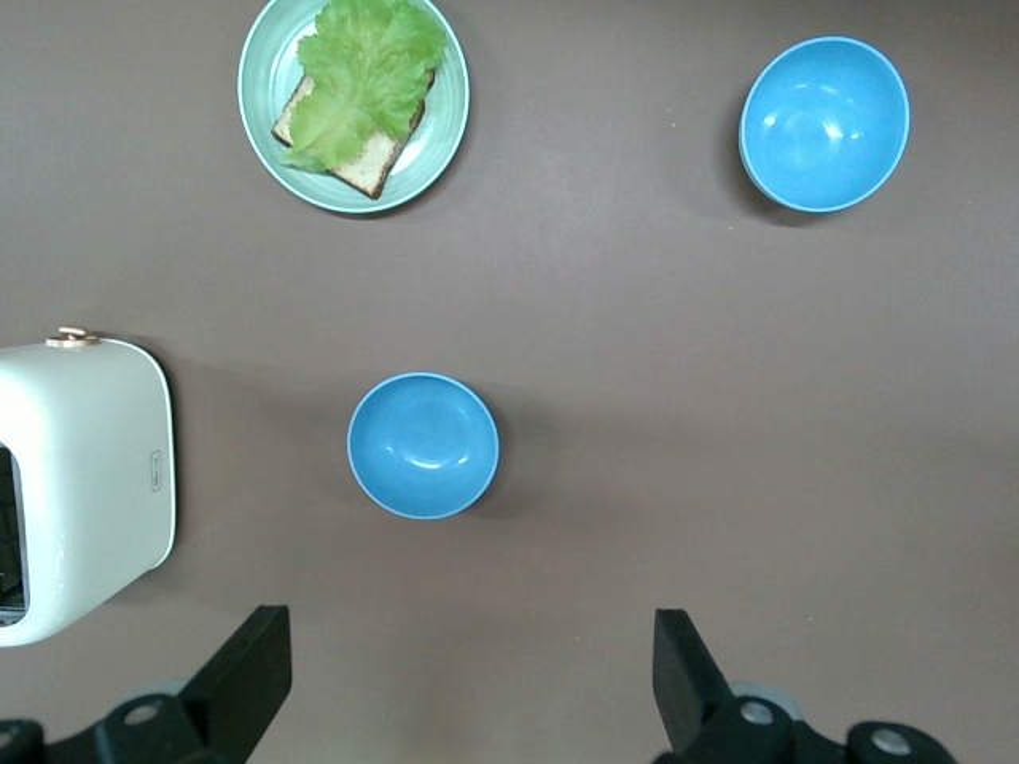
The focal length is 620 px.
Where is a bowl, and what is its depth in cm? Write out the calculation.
Position in the image: (825, 110)
Opposite edges: (823, 37), (823, 210)
Span in pixels = 210 − 37 = 173 px
True span ≈ 13.4 cm
Depth = focal length × true span ÷ span in pixels = 620 × 13.4 ÷ 173 = 48.0 cm
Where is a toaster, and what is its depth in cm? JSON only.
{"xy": [86, 428], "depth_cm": 48.2}
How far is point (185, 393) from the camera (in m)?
0.598
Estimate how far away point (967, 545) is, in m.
0.599
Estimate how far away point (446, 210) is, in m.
0.557
